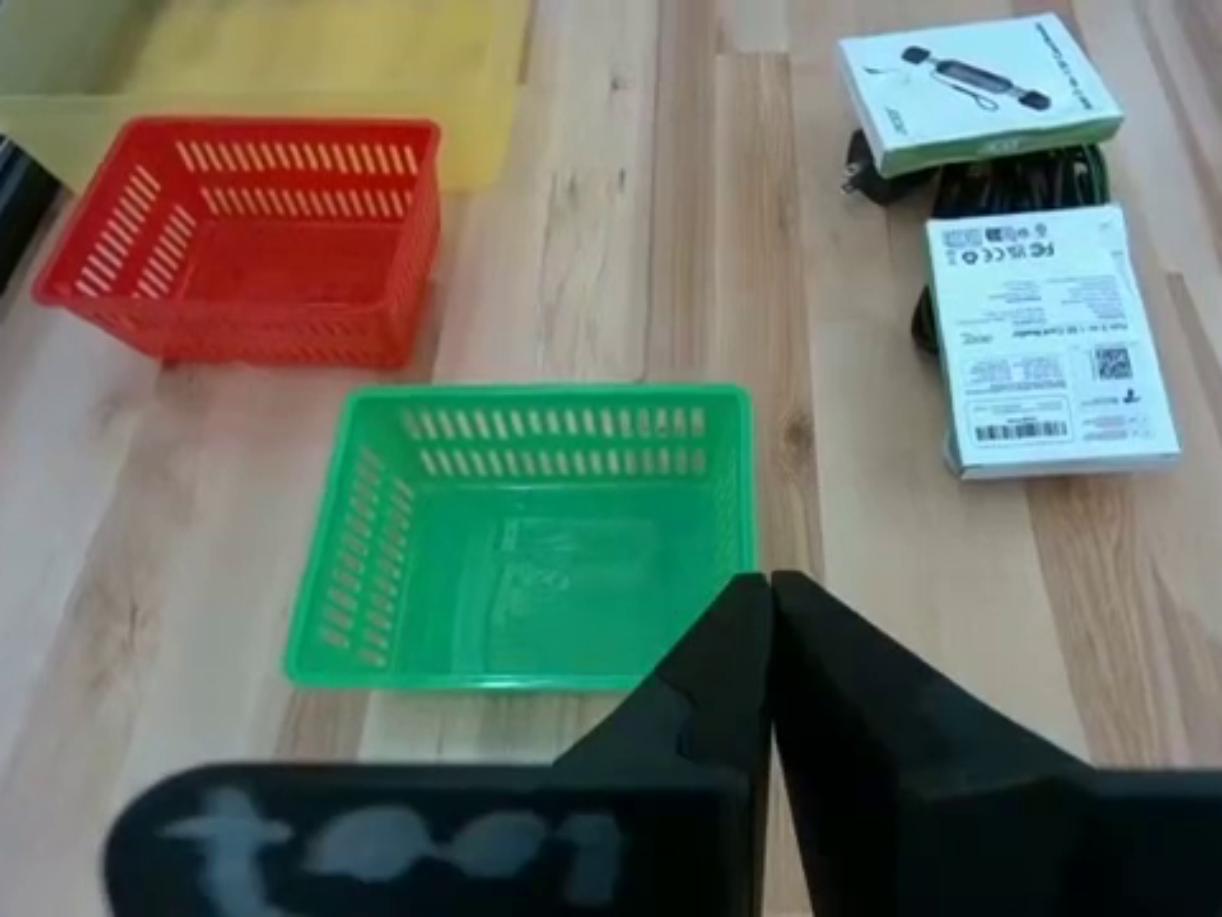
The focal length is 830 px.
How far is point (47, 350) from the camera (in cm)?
39.0
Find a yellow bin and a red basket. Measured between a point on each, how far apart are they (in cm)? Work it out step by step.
Yellow bin: pixel (80, 64), depth: about 45.4 cm
Red basket: pixel (245, 253), depth: about 41.3 cm
Offset in the image plane: about 16.4 cm
Depth offset = 45.4 - 41.3 = 4.1 cm
Distance = sqrt(offset in the image plane^2 + depth offset^2) = sqrt(16.4^2 + 4.1^2) = 16.9 cm
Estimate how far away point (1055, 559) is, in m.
0.335
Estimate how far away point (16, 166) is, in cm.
43.4
